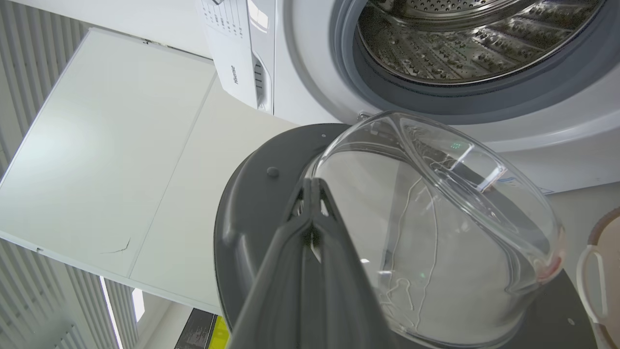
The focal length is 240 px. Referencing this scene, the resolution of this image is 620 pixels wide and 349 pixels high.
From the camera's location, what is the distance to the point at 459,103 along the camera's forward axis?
0.444 meters

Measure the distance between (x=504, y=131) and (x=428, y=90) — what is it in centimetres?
15.3

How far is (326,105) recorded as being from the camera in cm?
47.5

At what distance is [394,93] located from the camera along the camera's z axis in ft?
1.547

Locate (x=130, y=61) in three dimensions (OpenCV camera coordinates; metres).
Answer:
(-0.834, -0.524, 1.075)

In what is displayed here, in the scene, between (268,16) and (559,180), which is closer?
(268,16)

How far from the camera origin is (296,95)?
0.459 m

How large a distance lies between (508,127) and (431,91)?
15.0 centimetres

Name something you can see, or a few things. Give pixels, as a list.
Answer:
- clear glass bowl (436, 233)

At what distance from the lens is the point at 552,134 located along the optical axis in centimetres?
38.1

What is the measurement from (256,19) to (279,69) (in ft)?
0.307

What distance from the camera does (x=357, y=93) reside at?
0.431 metres

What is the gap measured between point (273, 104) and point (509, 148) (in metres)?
0.458

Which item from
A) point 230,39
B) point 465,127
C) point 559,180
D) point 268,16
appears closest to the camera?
point 268,16

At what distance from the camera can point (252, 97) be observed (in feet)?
1.604

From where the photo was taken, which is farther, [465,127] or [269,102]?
[269,102]

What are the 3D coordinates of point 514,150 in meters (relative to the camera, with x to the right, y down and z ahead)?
(0.379, -0.045, 0.435)

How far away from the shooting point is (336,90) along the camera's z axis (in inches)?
17.27
